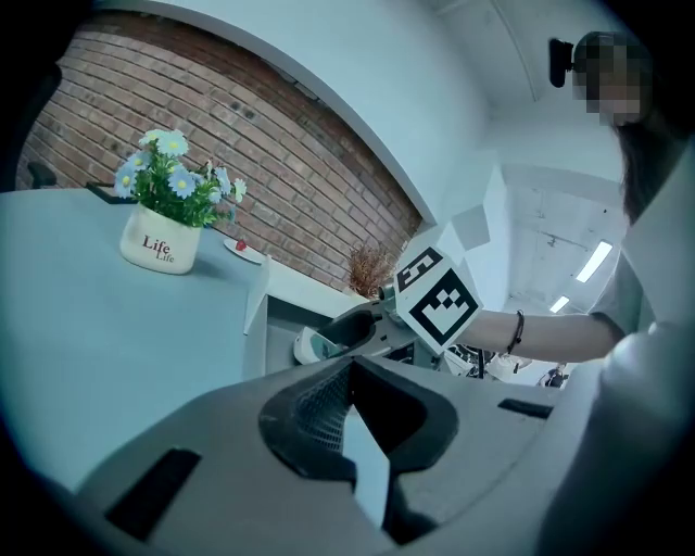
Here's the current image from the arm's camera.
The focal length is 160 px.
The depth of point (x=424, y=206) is 854 millimetres.
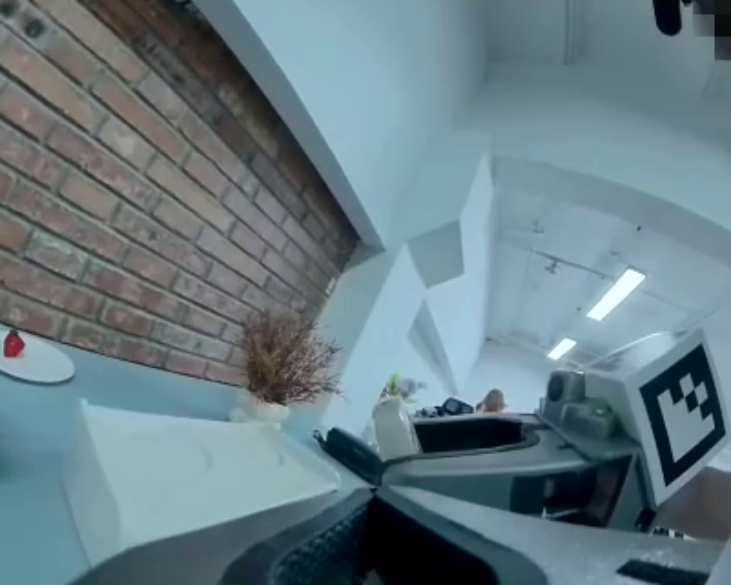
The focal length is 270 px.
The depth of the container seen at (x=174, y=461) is 164 millimetres.
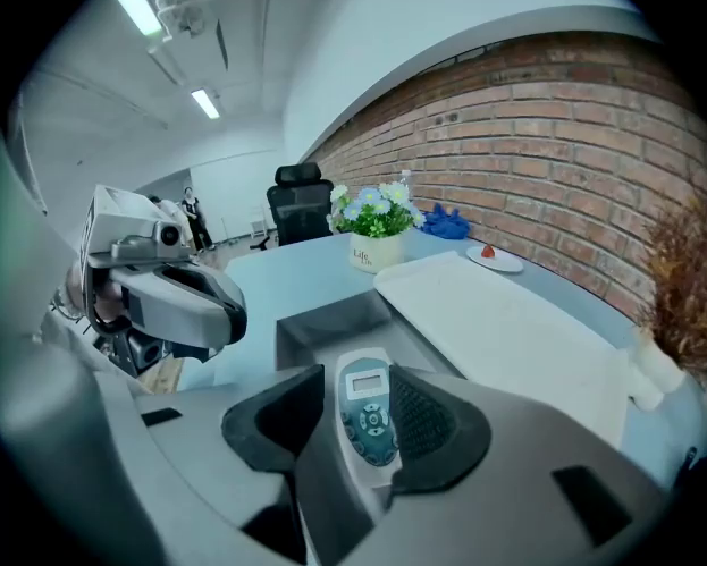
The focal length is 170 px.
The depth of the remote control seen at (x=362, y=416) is 109 millimetres.
